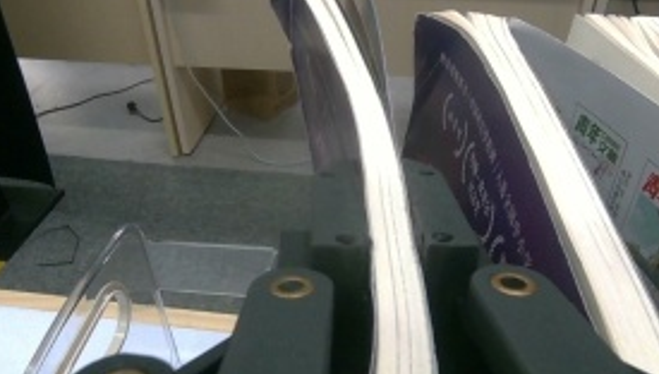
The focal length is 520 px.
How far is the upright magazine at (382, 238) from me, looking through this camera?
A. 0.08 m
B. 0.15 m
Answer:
A.
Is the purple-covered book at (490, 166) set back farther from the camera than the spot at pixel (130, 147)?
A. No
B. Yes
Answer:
A.
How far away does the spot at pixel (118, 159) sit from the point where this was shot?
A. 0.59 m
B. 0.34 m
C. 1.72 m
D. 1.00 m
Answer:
C.
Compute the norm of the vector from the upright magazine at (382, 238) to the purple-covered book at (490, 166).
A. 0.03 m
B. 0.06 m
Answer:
B.
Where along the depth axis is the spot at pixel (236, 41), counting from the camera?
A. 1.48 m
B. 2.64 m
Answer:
A.
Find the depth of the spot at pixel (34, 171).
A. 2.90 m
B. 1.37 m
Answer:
B.
